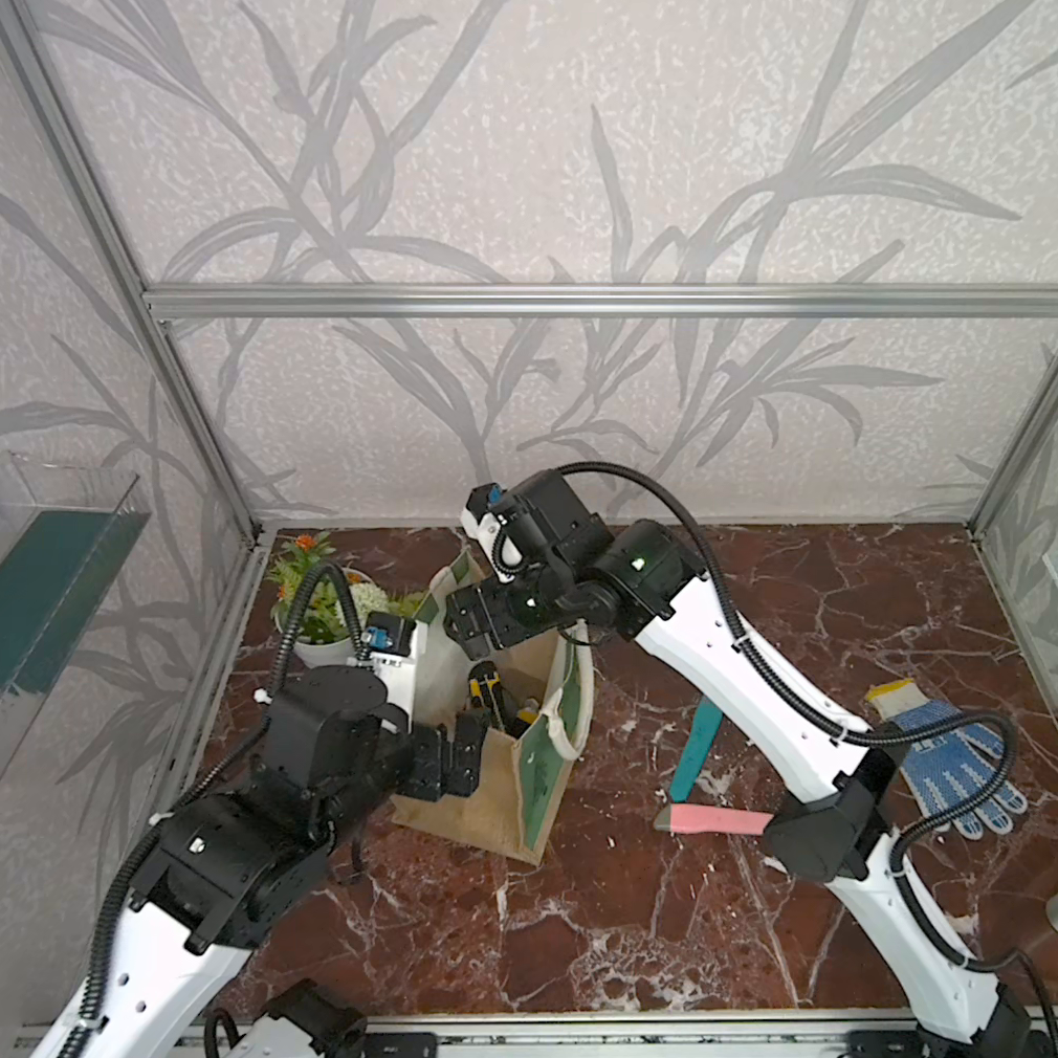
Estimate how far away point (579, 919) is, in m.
0.850
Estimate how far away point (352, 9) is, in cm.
75.3
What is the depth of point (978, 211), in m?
0.904
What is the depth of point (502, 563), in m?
0.695
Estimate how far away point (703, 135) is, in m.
0.842
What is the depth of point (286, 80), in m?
0.795
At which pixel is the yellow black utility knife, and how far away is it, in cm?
(485, 681), 99.0 cm
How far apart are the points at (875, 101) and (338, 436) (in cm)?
79.9
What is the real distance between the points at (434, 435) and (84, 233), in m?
0.472
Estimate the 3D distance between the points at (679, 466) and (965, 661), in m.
0.494
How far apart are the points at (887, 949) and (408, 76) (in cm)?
94.4
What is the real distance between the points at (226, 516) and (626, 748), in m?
0.729
